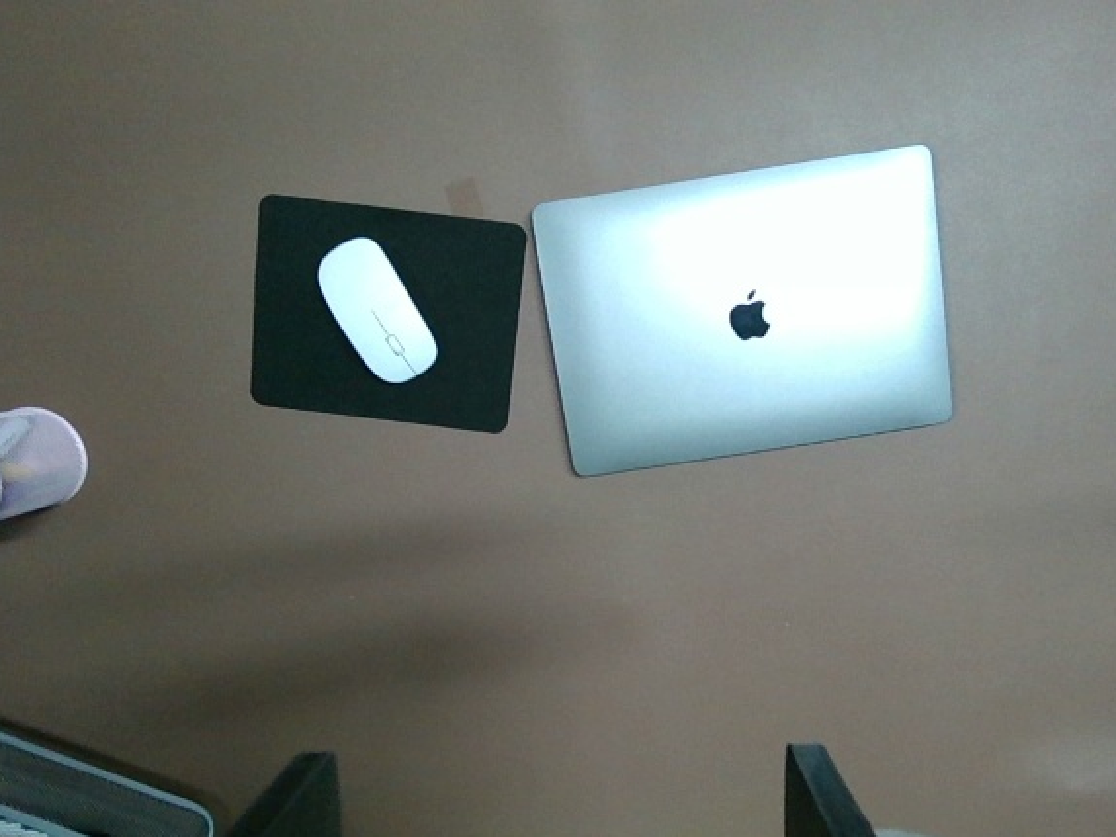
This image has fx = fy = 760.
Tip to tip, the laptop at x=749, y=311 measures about 11.9 in.
